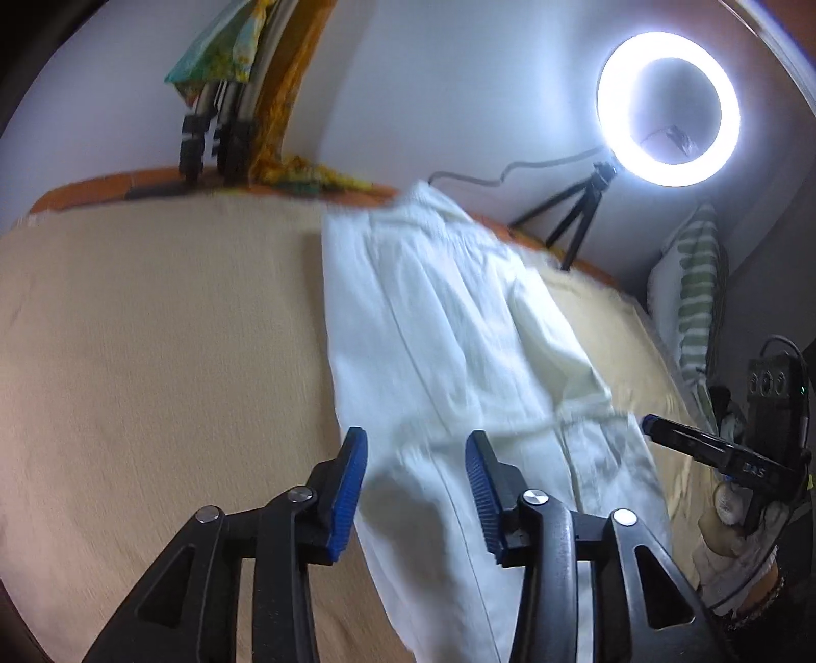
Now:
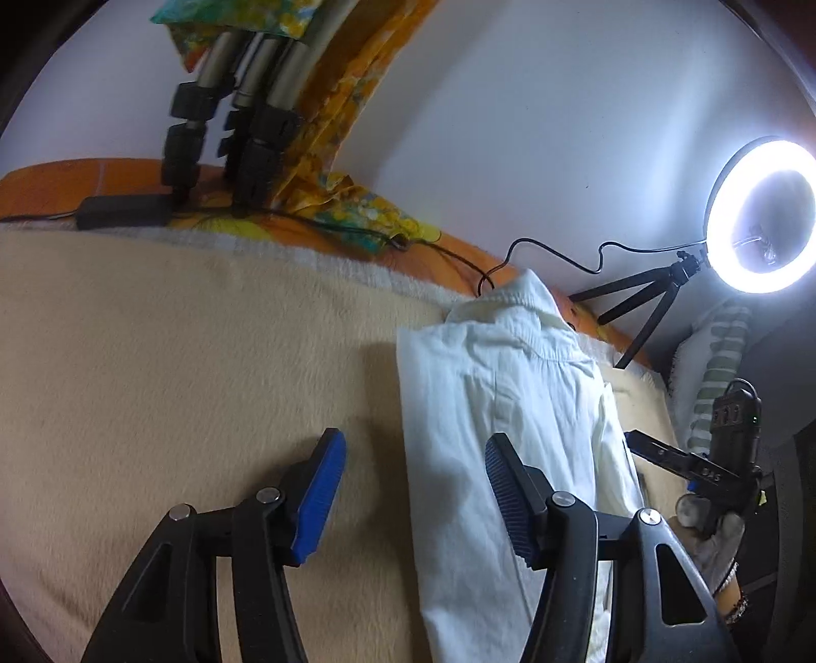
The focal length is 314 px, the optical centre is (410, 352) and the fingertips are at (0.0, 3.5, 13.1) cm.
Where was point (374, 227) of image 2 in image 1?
[315, 180]
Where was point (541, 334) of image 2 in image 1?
[444, 225]
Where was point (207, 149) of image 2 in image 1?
[206, 153]
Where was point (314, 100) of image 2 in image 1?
[264, 111]
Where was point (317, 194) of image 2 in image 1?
[278, 168]
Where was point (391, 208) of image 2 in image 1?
[330, 171]
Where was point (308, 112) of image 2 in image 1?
[261, 119]
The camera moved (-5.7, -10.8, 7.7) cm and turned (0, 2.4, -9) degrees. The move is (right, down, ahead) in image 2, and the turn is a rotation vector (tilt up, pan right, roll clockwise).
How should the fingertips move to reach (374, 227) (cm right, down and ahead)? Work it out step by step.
Same point in image 1: (315, 180)
Lens distortion: too large to triangulate
Depth by eye ≈ 20.1 cm
Right of the camera ≈ -2.5 cm
Down from the camera ≈ -8.5 cm
From the fingertips = (right, down, depth) - fingertips = (-2.5, -8.5, 20.1) - (0.0, 3.5, 13.1) = (-2.5, -12.0, 7.0) cm
If I closed now, would that point be between the fingertips? no
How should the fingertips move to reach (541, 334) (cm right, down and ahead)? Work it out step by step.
Same point in image 1: (444, 225)
Lens distortion: too large to triangulate
Depth by eye ≈ 21.5 cm
Right of the camera ≈ 9.5 cm
Down from the camera ≈ -1.3 cm
From the fingertips = (right, down, depth) - fingertips = (9.5, -1.3, 21.5) - (0.0, 3.5, 13.1) = (9.5, -4.8, 8.4) cm
If I closed now, would that point be between the fingertips? no
